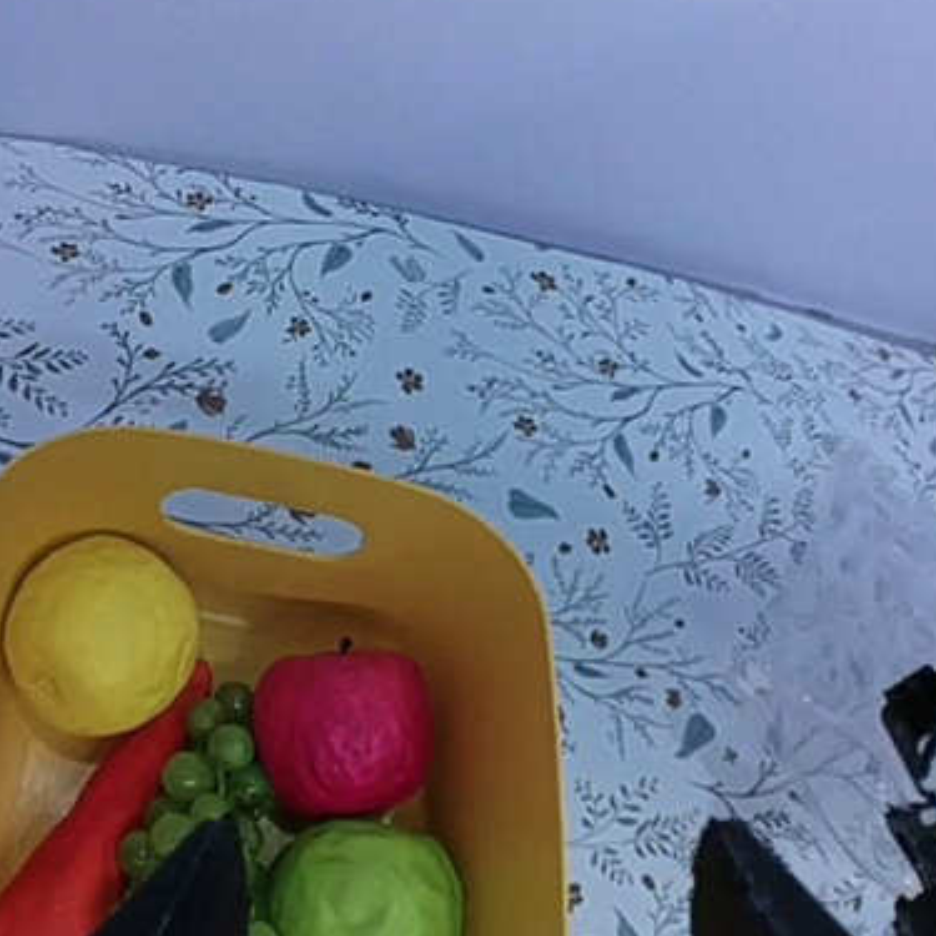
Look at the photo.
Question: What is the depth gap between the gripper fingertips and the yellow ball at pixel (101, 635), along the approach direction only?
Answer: The yellow ball at pixel (101, 635) lies ahead of the gripper tips, along the gripper axis, by 0.157 meters.

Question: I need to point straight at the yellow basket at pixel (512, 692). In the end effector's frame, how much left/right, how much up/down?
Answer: The sideways and vertical offset from the gripper's axis to the yellow basket at pixel (512, 692) is 0.016 meters right and 0.134 meters down.

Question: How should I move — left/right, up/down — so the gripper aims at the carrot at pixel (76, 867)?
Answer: For the TCP to aim directly at the carrot at pixel (76, 867), the required in-plane correction is 0.144 meters left and 0.169 meters down.

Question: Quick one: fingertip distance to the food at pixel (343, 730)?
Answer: Right now, the food at pixel (343, 730) is 0.220 meters from the gripper tips.

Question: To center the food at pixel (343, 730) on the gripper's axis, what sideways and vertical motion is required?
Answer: The sideways and vertical offset from the gripper's axis to the food at pixel (343, 730) is 0.047 meters left and 0.142 meters down.

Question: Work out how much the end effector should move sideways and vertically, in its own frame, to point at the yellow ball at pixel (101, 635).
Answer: To line the gripper up with the yellow ball at pixel (101, 635) in its own frame, it should move 0.131 meters left and 0.098 meters down.

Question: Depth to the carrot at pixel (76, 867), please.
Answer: The carrot at pixel (76, 867) lies at roughly 0.261 meters from the camera.

